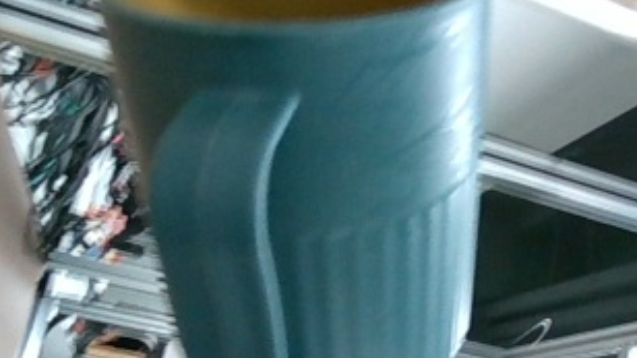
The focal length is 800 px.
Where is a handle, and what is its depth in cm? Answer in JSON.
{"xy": [209, 176], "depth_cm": 13.1}
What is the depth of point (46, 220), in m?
1.545
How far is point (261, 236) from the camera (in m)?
0.135
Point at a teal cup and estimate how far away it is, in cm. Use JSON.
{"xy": [296, 54], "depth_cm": 13.5}
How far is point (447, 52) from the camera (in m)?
0.147
